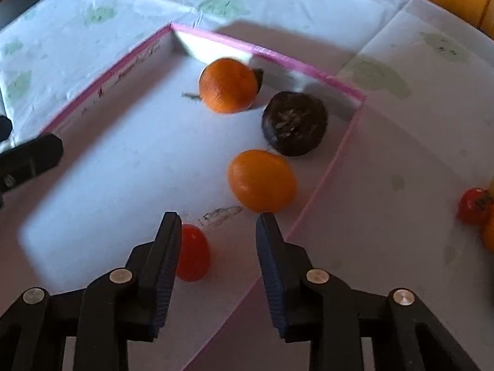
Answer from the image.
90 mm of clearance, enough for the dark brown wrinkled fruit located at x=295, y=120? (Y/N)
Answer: Y
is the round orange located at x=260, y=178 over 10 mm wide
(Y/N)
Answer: Y
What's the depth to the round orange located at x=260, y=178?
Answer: 153 mm or so.
